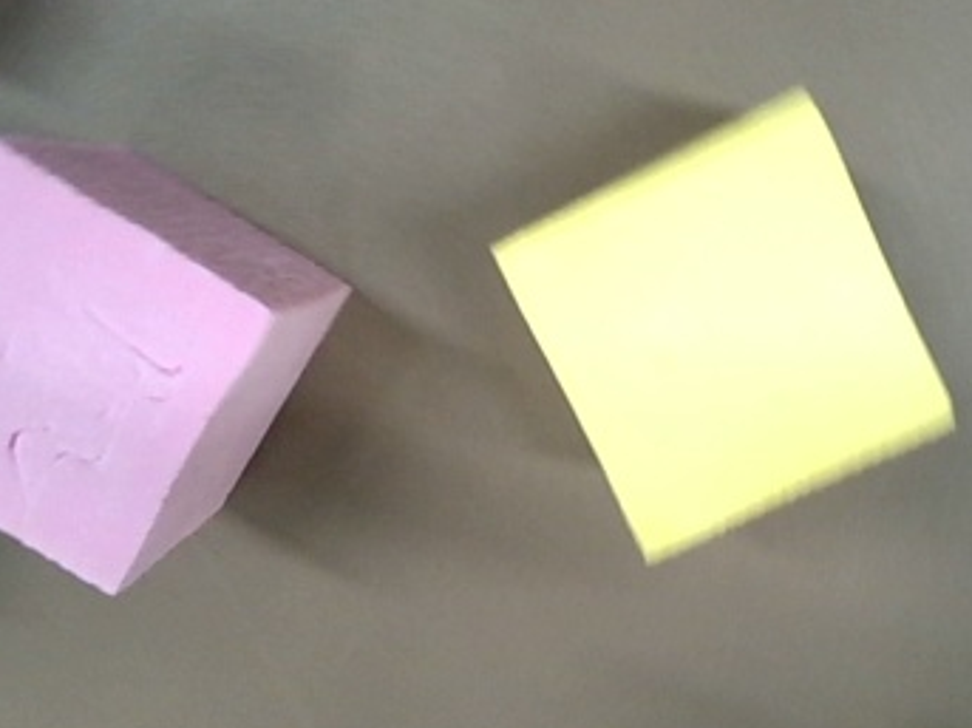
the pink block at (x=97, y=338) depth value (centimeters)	19.4
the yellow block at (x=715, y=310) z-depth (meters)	0.186
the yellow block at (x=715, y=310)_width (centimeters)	5.8
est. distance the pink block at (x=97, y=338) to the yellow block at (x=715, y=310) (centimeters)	10.9
